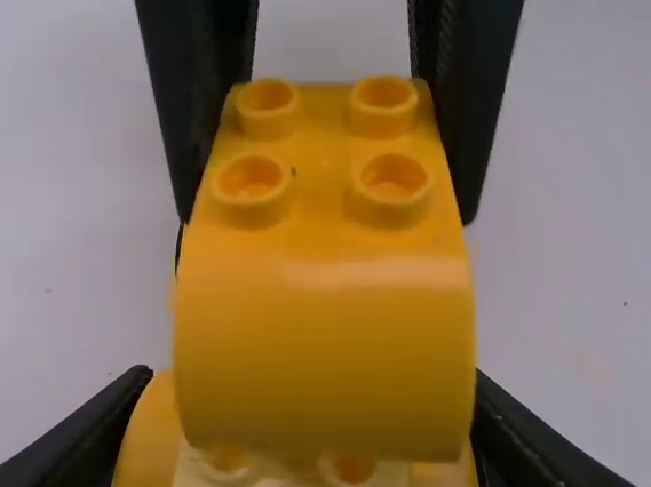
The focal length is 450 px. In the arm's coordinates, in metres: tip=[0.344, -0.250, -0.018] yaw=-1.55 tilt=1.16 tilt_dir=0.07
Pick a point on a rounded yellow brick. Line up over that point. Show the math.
Rounded yellow brick: pixel (319, 336)
Going straight down, the gripper lands at: (297, 386)
Gap right in the picture ≈ 0.008 m
Gap up in the picture ≈ -0.013 m (measured in the arm's xy plane; from this camera angle, the point appears above the landing spot)
Picture right, in the arm's axes = (cos(yaw), sin(yaw)) = (cos(-1.55), sin(-1.55)) = (0.021, -1.000)
Picture up, in the arm's axes = (-sin(yaw), cos(yaw)) = (1.000, 0.021)
Move = gap right × picture right + gap up × picture up = 0.008 × (0.021, -1.000) + (-0.013) × (1.000, 0.021) = (-0.013, -0.008) m
New position = tip + move = (0.344, -0.250) + (-0.013, -0.008) = (0.331, -0.258) m
Distance to move = √((-0.013)² + (-0.008)²) = 0.015 m
Lined up already (within 0.02 m)? 0.015 < 0.02, so yes
